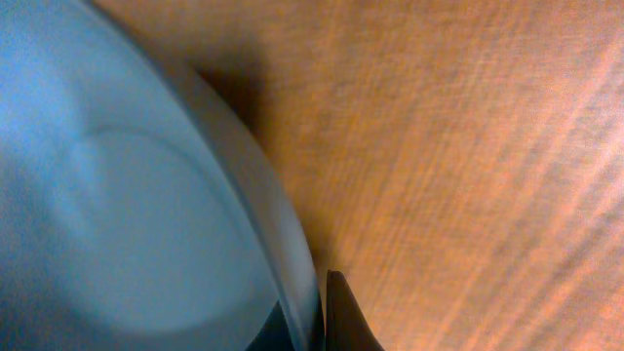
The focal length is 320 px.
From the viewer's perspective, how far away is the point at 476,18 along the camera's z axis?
8.4 centimetres

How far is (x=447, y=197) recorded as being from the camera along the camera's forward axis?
9.4cm

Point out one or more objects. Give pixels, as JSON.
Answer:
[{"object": "blue bowl", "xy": [128, 196]}]

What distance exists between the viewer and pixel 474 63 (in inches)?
3.38

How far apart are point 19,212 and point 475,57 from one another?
0.187 meters

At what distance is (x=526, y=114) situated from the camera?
0.084 m

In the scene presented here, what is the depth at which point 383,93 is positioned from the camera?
9.5 centimetres

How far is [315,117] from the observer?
0.339ft

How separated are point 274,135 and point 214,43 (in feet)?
0.128

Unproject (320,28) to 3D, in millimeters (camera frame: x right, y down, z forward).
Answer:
(3, -45, 98)

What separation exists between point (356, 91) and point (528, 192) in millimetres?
57

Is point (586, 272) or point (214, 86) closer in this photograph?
point (586, 272)

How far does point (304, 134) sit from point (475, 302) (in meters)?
0.075

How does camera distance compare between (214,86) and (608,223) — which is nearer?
(608,223)

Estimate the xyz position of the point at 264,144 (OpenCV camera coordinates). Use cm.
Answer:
(-1.6, -1.0, 11.1)

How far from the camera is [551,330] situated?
0.091 metres

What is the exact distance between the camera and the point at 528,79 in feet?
0.270
